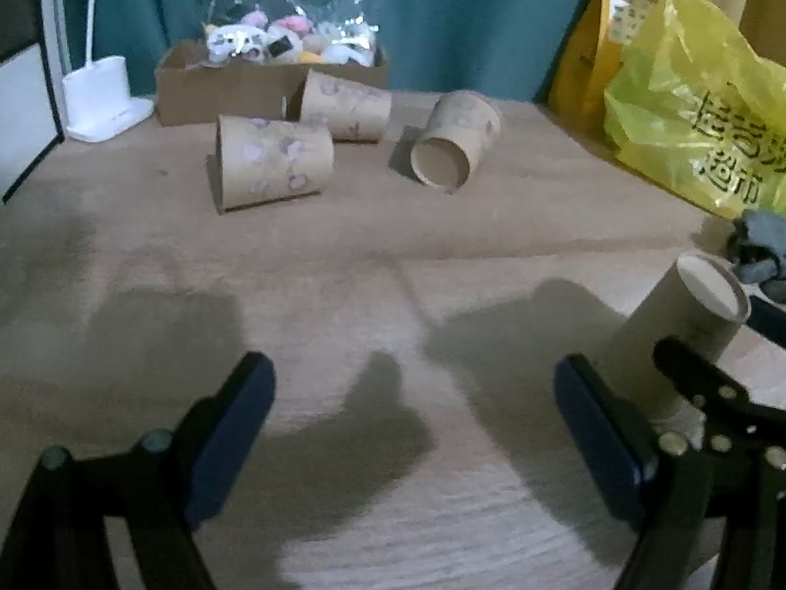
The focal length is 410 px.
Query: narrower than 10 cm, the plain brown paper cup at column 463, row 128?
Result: yes
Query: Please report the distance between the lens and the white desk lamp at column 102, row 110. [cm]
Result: Looks like 35.1 cm.
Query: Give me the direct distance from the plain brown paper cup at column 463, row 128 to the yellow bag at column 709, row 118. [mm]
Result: Estimated: 338 mm.
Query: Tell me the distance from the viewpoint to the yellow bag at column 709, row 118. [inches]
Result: The yellow bag at column 709, row 118 sits about 15.1 in away.
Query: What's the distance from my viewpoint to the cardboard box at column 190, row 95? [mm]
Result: The camera is 359 mm from the cardboard box at column 190, row 95.
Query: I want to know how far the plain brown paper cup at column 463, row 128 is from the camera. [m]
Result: The plain brown paper cup at column 463, row 128 sits about 0.324 m away.
